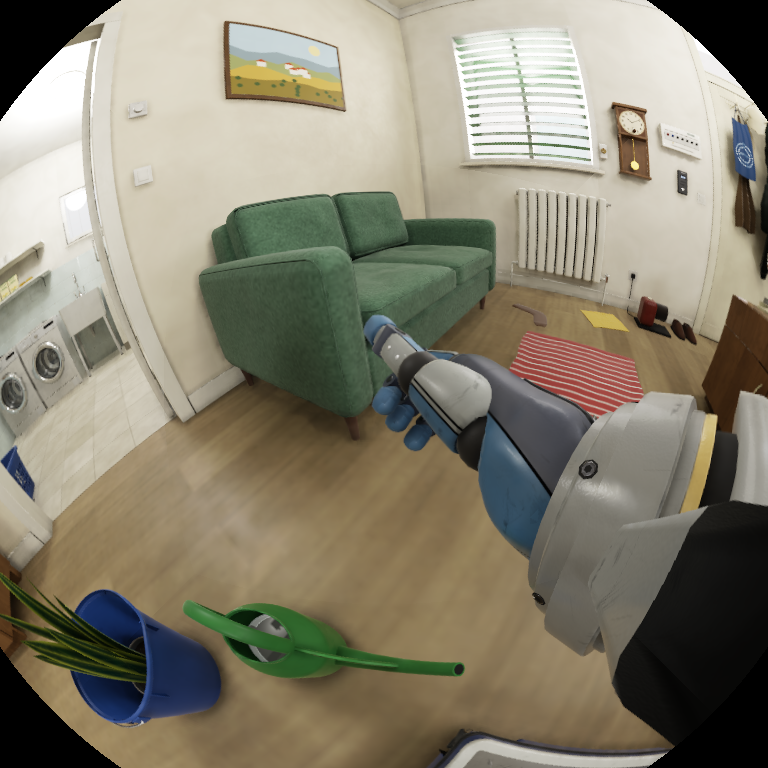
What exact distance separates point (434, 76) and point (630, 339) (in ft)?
8.719

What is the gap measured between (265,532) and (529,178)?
2.682 m

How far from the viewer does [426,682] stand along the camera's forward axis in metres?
0.315

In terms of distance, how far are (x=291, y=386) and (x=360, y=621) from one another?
685 millimetres

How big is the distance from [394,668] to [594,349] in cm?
155.9

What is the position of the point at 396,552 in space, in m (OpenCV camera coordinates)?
(0.030, 0.398, 0.581)

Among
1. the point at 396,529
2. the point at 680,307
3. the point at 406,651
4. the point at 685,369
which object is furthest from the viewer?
the point at 680,307

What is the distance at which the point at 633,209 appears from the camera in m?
1.204

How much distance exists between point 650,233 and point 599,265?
0.569 meters

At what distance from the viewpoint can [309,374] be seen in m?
0.742

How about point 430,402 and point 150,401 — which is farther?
point 150,401

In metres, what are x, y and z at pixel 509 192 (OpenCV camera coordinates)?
(1.024, -1.563, 1.757)

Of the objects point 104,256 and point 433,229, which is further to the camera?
point 433,229

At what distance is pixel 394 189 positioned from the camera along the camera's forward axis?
72.78 inches

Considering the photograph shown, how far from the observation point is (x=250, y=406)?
3.708 feet

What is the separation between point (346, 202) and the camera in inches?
48.08

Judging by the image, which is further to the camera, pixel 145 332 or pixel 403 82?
pixel 403 82

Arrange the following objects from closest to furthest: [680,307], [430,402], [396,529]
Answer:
[430,402], [396,529], [680,307]

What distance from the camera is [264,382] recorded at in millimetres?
1282

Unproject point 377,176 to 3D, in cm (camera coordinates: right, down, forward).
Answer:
(-4.7, -151.3, 165.8)

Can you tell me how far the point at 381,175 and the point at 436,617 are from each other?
94.19 inches

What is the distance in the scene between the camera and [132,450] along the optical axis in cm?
93.4

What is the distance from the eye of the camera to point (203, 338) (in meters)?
1.087
